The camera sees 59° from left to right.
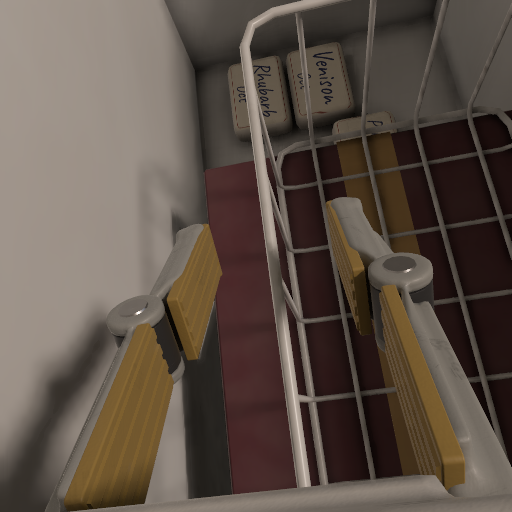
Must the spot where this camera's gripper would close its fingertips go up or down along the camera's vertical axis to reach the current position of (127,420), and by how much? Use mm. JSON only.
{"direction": "down", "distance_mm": 35}

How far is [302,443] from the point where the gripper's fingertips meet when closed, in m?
0.085

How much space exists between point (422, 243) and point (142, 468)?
31.7 cm

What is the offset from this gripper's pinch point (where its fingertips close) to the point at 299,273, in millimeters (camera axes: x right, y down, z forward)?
(31, 14, 208)

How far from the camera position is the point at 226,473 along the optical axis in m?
0.557

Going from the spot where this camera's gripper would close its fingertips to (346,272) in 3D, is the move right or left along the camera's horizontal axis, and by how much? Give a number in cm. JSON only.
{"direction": "right", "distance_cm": 2.3}

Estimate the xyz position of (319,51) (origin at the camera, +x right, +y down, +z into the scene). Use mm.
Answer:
(98, -315, 700)

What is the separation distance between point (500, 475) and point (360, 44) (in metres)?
0.777

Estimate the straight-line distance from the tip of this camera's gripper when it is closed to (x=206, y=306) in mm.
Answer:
30

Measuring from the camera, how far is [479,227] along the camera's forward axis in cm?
36.6

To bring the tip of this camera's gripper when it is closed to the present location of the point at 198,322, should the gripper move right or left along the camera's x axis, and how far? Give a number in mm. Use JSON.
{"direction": "left", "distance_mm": 25}

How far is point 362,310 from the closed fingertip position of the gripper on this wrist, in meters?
0.048

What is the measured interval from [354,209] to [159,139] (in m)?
0.392

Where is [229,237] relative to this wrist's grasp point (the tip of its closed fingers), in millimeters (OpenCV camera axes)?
(-29, -17, 229)

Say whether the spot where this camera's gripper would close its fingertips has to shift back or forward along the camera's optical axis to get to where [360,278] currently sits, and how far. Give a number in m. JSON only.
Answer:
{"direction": "back", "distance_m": 0.042}

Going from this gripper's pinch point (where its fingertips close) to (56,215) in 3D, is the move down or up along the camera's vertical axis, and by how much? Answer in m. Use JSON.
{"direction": "up", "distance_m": 0.026}

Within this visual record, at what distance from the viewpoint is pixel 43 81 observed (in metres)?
0.289

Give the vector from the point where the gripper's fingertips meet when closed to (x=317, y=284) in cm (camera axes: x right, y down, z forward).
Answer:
(4.5, 2.2, 20.3)

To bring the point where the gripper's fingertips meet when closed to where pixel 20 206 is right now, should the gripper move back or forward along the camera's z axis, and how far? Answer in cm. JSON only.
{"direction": "forward", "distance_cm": 7.2}

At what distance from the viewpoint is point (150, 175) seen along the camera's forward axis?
18.19 inches
